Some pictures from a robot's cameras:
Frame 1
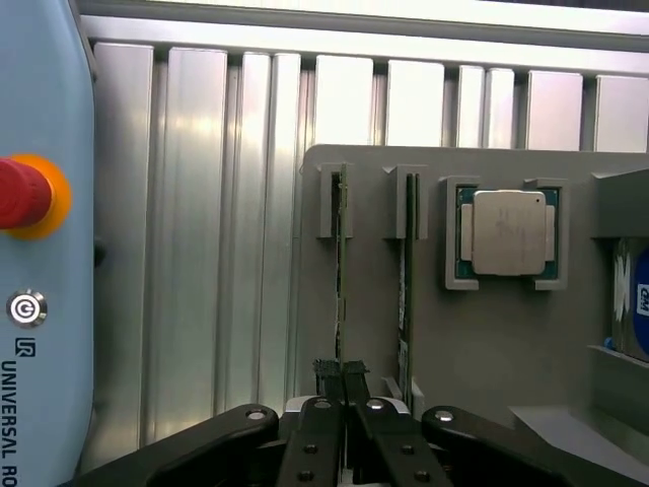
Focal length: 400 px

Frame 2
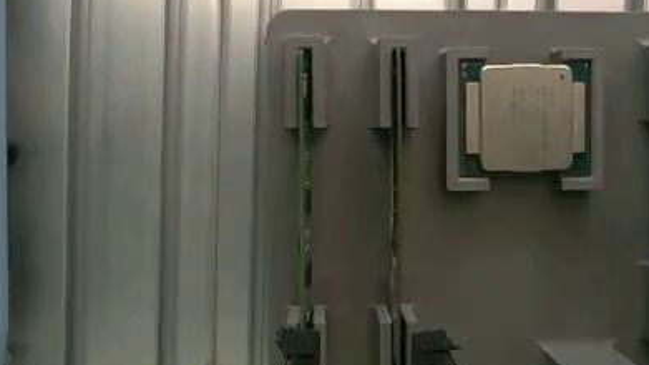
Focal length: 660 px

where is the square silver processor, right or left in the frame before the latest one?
right
